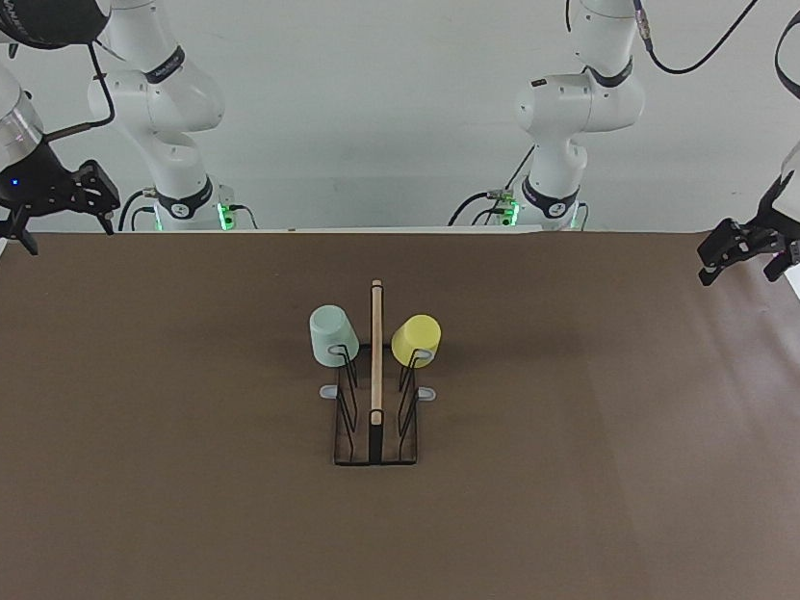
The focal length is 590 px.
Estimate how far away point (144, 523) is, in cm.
88.2
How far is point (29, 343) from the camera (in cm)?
106.9
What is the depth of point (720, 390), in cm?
103.9
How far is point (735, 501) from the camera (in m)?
0.921
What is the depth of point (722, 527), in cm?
89.5
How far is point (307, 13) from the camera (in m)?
1.477
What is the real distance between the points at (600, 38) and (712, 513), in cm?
79.9
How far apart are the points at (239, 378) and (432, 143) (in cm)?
110.9
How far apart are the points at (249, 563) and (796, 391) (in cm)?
97.4
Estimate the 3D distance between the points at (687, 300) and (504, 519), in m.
0.605
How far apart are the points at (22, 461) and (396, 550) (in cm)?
60.4
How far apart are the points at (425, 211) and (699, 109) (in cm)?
86.6
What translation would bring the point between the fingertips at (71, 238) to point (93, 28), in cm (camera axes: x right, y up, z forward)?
11.8, 15.9, -19.2
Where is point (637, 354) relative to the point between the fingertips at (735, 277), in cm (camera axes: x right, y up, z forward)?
0.7, -10.5, 30.1
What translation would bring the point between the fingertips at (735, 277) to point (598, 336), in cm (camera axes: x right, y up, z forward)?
-5.5, -7.1, 32.6
